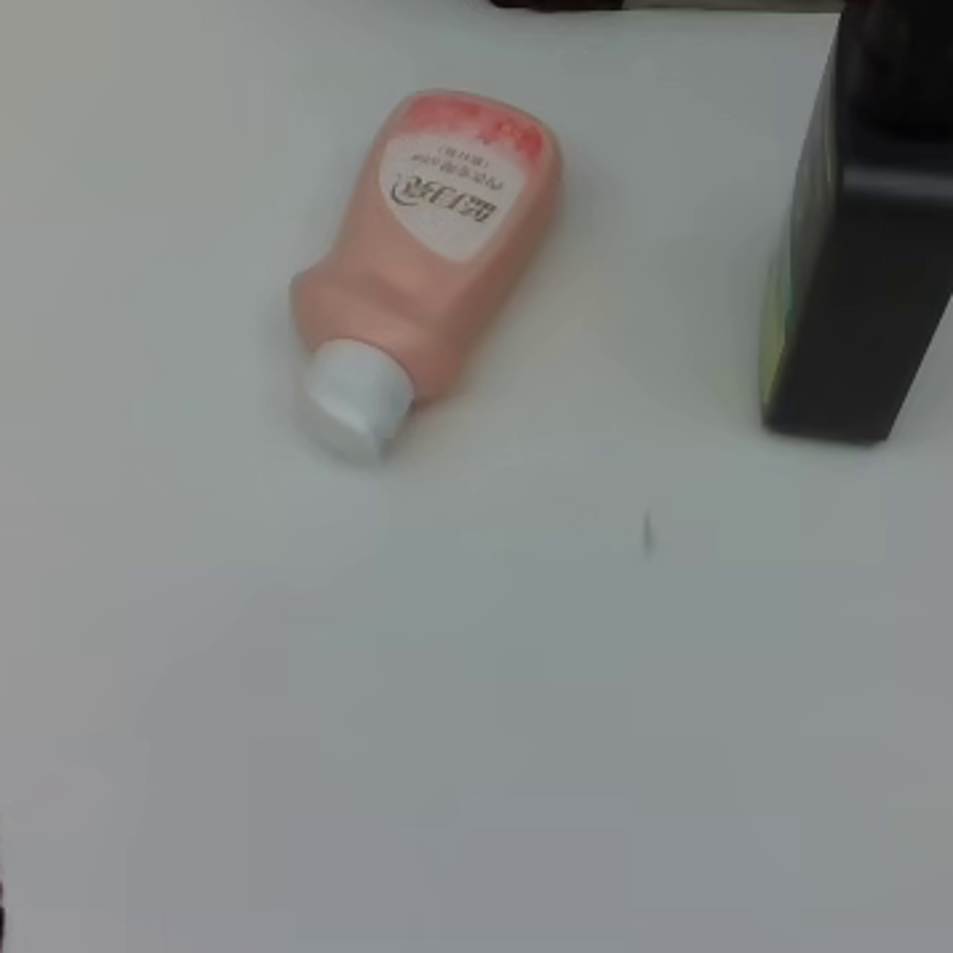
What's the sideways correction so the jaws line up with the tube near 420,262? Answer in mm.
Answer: I'd say 15 millimetres to the left.
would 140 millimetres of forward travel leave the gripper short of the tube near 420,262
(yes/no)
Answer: Yes
